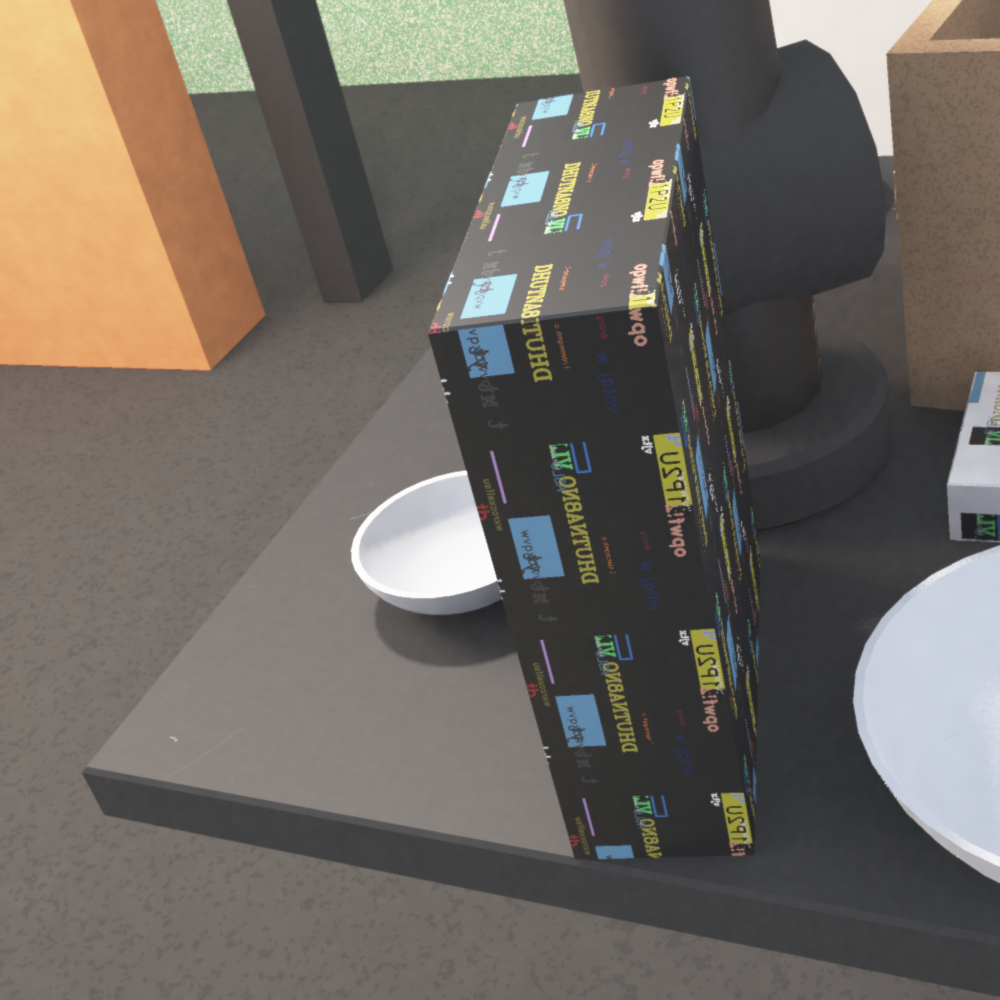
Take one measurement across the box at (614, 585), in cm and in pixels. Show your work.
Actual span ~ 26.5 cm
Edge pixels: (543, 99), (655, 857)
Span in the image = sqrt((655 - 543)**2 + (857 - 99)**2) = 766 px
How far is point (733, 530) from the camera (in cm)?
51.5
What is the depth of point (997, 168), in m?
0.60
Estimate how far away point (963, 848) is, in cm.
41.5
